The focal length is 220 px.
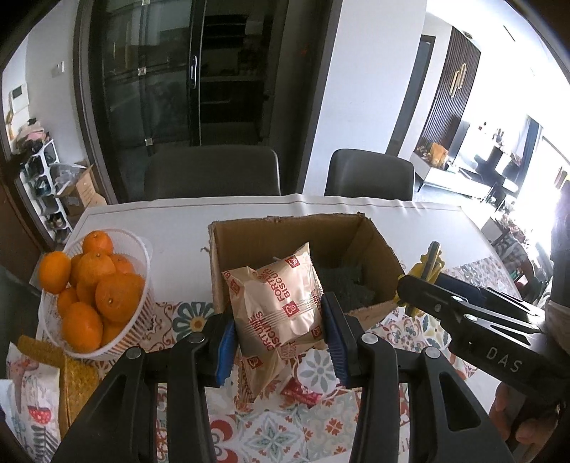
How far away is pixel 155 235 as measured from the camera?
1.423 ft

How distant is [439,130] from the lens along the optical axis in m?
2.031

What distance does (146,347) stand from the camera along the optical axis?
277mm

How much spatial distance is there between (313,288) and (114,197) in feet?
6.066

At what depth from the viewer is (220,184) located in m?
0.540

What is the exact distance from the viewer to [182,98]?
100.8 centimetres

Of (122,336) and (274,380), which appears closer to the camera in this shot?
(122,336)

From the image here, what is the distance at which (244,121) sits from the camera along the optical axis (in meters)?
2.736

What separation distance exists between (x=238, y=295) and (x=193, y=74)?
4.476 feet

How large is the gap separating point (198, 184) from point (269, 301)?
0.513 metres

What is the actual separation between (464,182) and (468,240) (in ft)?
8.690

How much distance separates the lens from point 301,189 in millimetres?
1574

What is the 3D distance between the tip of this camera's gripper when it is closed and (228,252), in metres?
0.199

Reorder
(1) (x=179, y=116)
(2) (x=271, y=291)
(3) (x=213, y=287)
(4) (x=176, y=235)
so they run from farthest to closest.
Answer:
(1) (x=179, y=116) → (4) (x=176, y=235) → (3) (x=213, y=287) → (2) (x=271, y=291)

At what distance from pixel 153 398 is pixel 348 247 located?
0.365 meters

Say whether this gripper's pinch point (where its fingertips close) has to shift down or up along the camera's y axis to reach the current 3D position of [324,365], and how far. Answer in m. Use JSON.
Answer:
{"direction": "down", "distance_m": 0.161}

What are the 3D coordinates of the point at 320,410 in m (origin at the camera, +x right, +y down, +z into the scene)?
(0.057, 0.250, 0.253)

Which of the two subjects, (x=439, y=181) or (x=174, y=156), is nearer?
(x=174, y=156)

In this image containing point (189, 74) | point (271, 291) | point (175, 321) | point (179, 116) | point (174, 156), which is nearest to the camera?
point (271, 291)

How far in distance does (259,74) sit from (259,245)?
313.6 centimetres

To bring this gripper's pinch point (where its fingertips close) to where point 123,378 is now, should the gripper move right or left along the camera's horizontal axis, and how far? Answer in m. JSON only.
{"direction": "left", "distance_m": 0.054}

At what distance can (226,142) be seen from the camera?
231.0 centimetres

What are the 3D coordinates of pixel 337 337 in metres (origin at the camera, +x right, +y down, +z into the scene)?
(0.022, 0.039, 0.081)

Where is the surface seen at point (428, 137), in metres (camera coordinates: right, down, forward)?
(1.870, -1.346, 2.119)

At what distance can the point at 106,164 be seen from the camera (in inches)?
45.55

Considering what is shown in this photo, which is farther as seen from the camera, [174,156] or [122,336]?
[174,156]

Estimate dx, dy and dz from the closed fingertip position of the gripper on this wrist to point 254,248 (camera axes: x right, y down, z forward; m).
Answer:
(-0.040, -0.026, 0.188)
